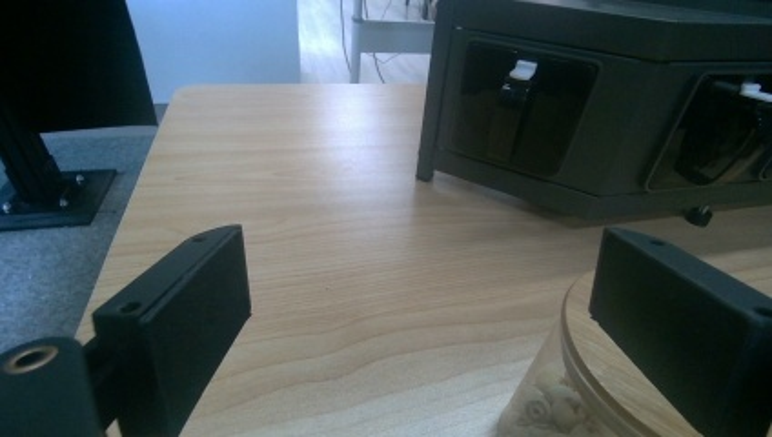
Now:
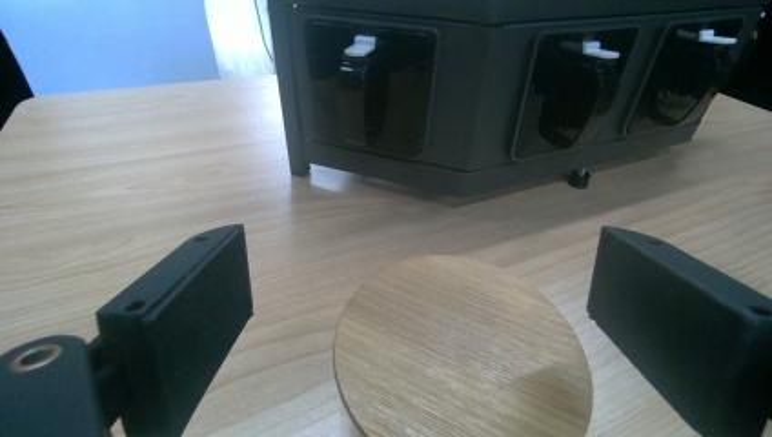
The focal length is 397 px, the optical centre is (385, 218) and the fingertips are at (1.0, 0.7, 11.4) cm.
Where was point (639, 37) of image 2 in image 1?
out of view
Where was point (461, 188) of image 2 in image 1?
[587, 211]
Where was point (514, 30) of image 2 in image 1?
[679, 67]
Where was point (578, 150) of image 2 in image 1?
[708, 188]
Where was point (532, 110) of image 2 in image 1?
[675, 144]
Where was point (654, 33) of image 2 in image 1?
out of view
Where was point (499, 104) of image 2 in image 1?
[645, 136]
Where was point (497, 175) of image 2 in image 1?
[625, 203]
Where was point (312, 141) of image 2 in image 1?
[445, 150]
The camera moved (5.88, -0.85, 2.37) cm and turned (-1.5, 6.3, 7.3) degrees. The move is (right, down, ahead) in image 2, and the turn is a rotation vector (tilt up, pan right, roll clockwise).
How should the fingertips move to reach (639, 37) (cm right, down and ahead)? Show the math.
In image 1: out of view, so can't triangulate
Estimated depth: about 25.4 cm
Right of the camera: about 16.5 cm
Down from the camera: about -11.8 cm
From the fingertips = (right, down, depth) - fingertips = (16.5, -11.8, 25.4) - (1.0, 0.7, 11.4) = (15.5, -12.5, 14.0) cm
Between the fingers? no
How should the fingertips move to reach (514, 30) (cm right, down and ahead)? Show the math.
In image 1: (679, 67)
Lens distortion: small
Without the rotation = (679, 67) rotated by (1.5, -6.3, -7.3) degrees = (599, 34)
Disparity in x = 599 - 514 = 85 px
Pixels from centre = 599 - 385 = 214 px
Depth = (focal length * move right - pixels from centre * move ahead) / disparity = (397 * 5.88 - 214 * 2.37) / 85 = (2334.36 - 507.18) / 85 = 1827.18 / 85 = 21.5 cm
Right of the camera: about 7.0 cm
Down from the camera: about -10.3 cm
From the fingertips = (right, down, depth) - fingertips = (7.0, -10.3, 21.5) - (1.0, 0.7, 11.4) = (6.0, -11.0, 10.1) cm
Between the fingers? no
